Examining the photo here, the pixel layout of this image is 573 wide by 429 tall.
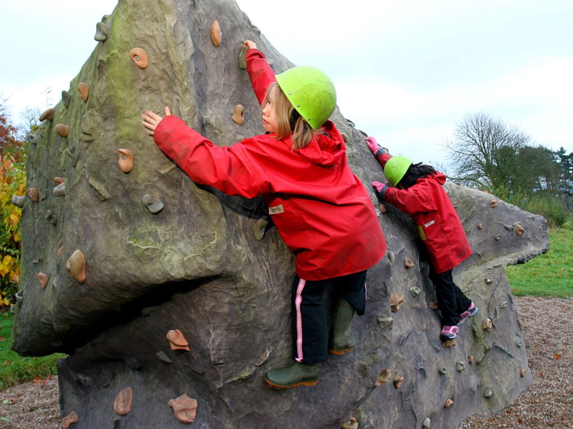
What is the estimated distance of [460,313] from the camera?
439cm

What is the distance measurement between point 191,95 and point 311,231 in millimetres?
874

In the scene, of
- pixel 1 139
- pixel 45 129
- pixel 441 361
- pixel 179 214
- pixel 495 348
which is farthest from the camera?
pixel 1 139

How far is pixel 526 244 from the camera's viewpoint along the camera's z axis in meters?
5.93

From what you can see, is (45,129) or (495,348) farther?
(495,348)

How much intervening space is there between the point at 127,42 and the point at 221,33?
579mm

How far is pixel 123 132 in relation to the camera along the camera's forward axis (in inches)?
99.3

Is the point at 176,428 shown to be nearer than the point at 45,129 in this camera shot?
Yes

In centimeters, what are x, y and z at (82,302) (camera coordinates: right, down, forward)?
(-107, 46, 277)

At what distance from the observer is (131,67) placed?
98.3 inches

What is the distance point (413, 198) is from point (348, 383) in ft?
4.82

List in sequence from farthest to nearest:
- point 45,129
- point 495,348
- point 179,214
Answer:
point 495,348 → point 45,129 → point 179,214

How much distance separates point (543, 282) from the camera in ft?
35.2

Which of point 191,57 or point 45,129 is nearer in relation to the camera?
point 191,57

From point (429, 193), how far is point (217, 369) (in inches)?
82.7

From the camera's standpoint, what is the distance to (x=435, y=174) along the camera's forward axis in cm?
407

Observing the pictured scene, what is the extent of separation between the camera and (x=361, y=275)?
9.25 ft

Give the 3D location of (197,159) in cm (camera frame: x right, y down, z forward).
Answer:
(-38, -24, 226)

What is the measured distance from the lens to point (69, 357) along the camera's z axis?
12.0ft

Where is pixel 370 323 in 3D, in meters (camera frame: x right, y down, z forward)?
(0.52, 0.67, 3.25)

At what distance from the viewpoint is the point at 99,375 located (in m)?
3.54

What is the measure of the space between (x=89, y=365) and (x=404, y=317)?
225 centimetres

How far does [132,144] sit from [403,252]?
229 centimetres
